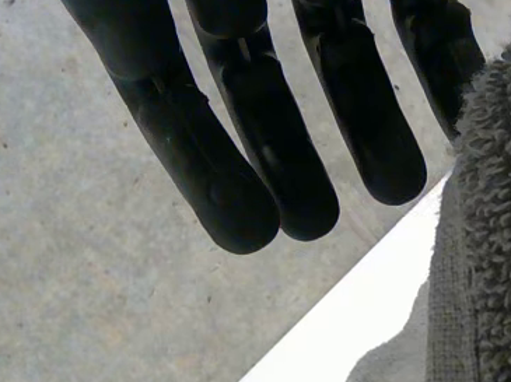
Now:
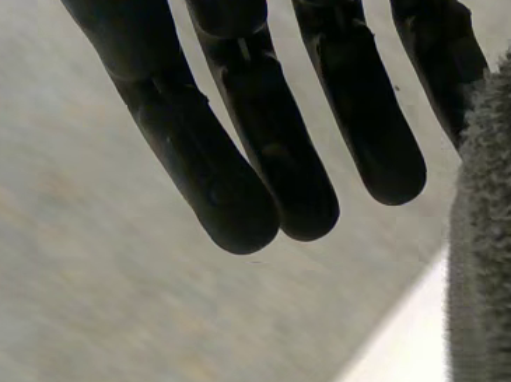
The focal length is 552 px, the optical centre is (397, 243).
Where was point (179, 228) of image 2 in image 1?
[109, 183]
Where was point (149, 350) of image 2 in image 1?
[62, 306]
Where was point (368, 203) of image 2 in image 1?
hidden
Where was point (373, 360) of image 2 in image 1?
[300, 338]
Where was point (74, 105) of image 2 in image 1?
[7, 43]
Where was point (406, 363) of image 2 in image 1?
[329, 339]
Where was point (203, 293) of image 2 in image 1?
[128, 252]
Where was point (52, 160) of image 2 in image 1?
out of view
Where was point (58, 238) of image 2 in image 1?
out of view
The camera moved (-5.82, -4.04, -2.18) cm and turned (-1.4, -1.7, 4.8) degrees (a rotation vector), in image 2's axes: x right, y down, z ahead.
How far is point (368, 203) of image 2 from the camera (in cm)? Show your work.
Match in image 1: hidden, so can't triangulate
Depth by eye ≈ 75.2 cm
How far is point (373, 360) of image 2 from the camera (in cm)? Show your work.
Match in image 1: (300, 338)
Lens distortion: small
Without the rotation = (300, 338) rotated by (1.4, 1.7, -4.8) degrees = (325, 331)
Parallax in x = 325 - 373 = -48 px
Pixels from centre = 325 - 397 = -72 px
Depth = (focal length × move right - pixels from centre × move ahead) / parallax = (552 × (-5.82) - (-72) × (-2.18)) / (-48) = (-3212.64 - 156.96) / (-48) = -3369.6 / (-48) = 70.2 cm
